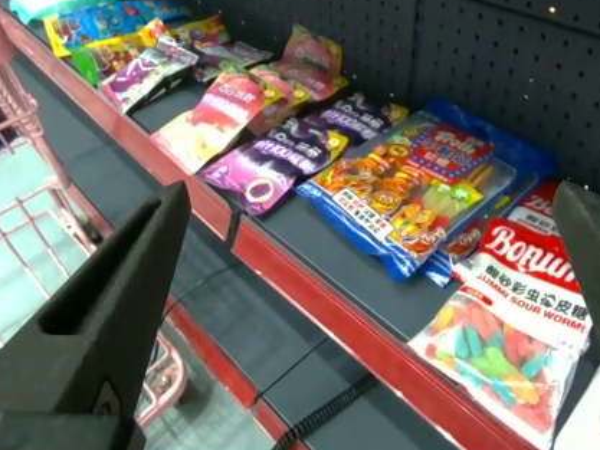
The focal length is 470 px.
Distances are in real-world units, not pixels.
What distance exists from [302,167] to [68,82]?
48.6cm

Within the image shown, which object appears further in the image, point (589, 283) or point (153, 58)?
point (153, 58)

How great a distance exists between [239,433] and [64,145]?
0.927 meters

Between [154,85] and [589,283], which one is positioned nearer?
[589,283]

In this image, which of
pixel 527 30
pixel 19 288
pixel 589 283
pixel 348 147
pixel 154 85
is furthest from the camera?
pixel 19 288

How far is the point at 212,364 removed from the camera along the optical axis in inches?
34.08

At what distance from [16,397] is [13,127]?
0.464m

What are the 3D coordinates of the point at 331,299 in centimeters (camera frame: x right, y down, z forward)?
(3.1, 7.0, 44.5)

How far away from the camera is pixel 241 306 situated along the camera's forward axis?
92.9cm

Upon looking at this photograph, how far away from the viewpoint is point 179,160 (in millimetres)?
600

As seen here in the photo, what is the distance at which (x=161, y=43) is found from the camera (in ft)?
2.489

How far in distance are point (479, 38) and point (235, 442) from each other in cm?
73.7

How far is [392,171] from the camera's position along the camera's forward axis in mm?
495

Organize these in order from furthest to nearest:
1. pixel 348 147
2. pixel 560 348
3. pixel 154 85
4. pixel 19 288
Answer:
pixel 19 288 → pixel 154 85 → pixel 348 147 → pixel 560 348

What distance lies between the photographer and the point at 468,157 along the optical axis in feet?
1.641

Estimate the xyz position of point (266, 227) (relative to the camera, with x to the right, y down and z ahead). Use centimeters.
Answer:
(-3.3, 0.3, 50.7)

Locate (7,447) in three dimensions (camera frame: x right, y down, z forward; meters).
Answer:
(-0.037, 0.028, 0.064)

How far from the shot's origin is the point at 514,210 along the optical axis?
47.2 cm

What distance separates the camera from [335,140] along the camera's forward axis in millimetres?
572

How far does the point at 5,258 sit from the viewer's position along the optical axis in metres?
1.199

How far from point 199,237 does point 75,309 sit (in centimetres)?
97.6

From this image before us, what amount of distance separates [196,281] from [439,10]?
2.247 feet

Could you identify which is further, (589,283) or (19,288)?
(19,288)
